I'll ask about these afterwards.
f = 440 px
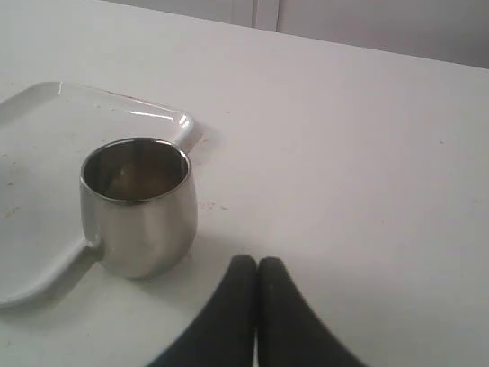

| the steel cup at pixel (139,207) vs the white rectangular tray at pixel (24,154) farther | white rectangular tray |
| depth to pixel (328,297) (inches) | 12.0 |
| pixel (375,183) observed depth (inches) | 16.0 |
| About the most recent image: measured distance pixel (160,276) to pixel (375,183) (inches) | 8.3 |
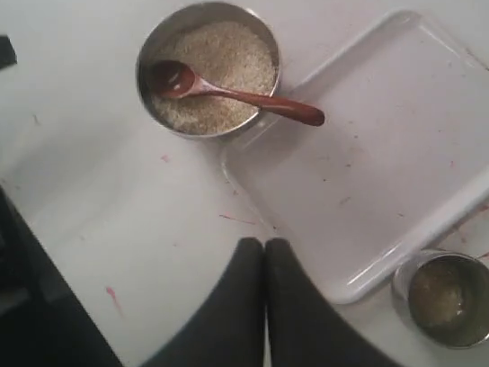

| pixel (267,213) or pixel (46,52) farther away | pixel (46,52) |
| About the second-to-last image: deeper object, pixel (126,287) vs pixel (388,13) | pixel (388,13) |
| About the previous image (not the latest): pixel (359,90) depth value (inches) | 21.7 |
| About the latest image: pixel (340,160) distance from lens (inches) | 16.9 |
